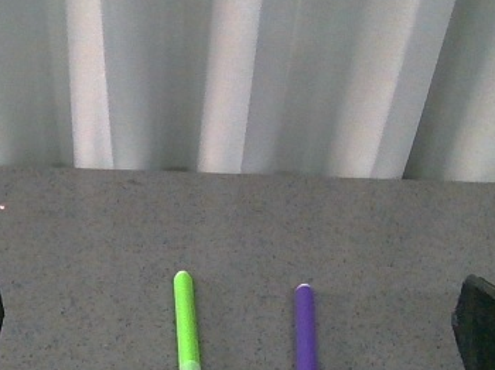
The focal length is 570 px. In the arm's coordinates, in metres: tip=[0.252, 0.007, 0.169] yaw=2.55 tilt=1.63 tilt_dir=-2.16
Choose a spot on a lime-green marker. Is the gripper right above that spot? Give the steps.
Lime-green marker: at (187, 341)
Spot straight below the gripper: below the picture
Offset right in the picture ≈ 0.010 m
Offset up in the picture ≈ 0.249 m
Picture right, in the arm's axes = (cos(yaw), sin(yaw)) = (cos(2.55), sin(2.55)) = (-0.830, 0.558)
Picture up, in the arm's axes = (-sin(yaw), cos(yaw)) = (-0.558, -0.830)
Move = offset right * picture right + offset up * picture up = 0.010 * (-0.830, 0.558) + 0.249 * (-0.558, -0.830) = (-0.147, -0.201) m
Goal = tip + move = (0.252, 0.007) + (-0.147, -0.201) = (0.105, -0.194) m
Distance to move = sqrt((-0.147)^2 + (-0.201)^2) = 0.249 m
Lined up (within 0.02 m)? 0.249 >= 0.02, so no
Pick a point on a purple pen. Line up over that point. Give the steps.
Purple pen: at (306, 357)
Spot straight below the gripper: below the picture
Offset right in the picture ≈ 0.100 m
Offset up in the picture ≈ 0.237 m
Picture right, in the arm's axes = (cos(yaw), sin(yaw)) = (cos(2.55), sin(2.55)) = (-0.830, 0.558)
Picture up, in the arm's axes = (-sin(yaw), cos(yaw)) = (-0.558, -0.830)
Move = offset right * picture right + offset up * picture up = 0.100 * (-0.830, 0.558) + 0.237 * (-0.558, -0.830) = (-0.215, -0.141) m
Goal = tip + move = (0.252, 0.007) + (-0.215, -0.141) = (0.037, -0.134) m
Distance to move = sqrt((-0.215)^2 + (-0.141)^2) = 0.257 m
Lined up already (within 0.02 m)? 0.257 >= 0.02, so no
